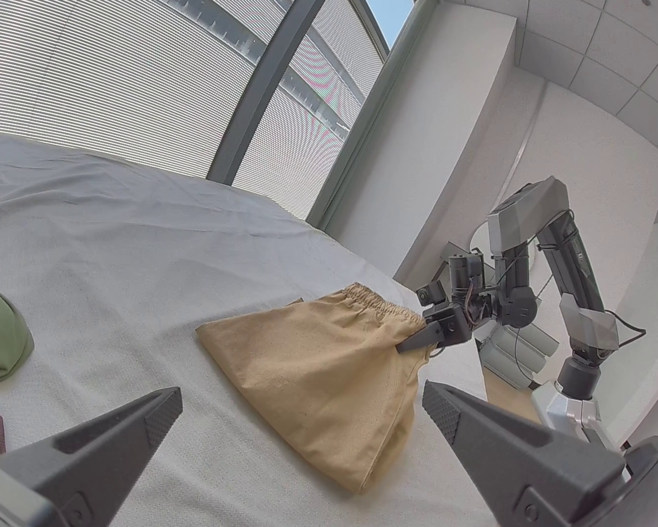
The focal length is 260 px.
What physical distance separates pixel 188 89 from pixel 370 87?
5.136ft

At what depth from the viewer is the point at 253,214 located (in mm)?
1005

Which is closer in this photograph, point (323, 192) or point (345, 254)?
point (345, 254)

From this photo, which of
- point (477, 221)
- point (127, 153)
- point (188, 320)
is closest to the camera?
point (188, 320)

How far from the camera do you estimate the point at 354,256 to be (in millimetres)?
1264

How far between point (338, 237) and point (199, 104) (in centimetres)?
150.6

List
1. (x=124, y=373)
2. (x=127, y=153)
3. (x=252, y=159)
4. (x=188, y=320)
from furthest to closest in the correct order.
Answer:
(x=252, y=159) → (x=127, y=153) → (x=188, y=320) → (x=124, y=373)

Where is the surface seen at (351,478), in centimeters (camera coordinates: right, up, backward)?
(2.6, -19.3, -19.2)

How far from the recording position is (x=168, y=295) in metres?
0.312

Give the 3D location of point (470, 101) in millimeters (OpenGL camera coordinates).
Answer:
(1197, 1319, -1798)

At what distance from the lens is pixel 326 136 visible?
6.152 ft

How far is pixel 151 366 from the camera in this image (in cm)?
20.7

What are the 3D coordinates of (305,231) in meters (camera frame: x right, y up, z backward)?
(-0.112, 0.156, -1.227)

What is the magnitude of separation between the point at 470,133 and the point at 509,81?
4.388ft

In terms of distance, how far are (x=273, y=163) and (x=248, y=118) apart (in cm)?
38.6

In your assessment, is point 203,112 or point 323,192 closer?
point 203,112

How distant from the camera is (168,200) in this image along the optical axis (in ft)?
2.124

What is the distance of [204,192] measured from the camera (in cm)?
94.7

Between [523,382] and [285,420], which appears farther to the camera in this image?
[523,382]

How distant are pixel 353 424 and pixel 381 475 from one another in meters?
0.067

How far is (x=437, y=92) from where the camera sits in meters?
1.871

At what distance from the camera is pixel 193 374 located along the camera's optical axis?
232 mm

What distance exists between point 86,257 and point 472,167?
3.009m
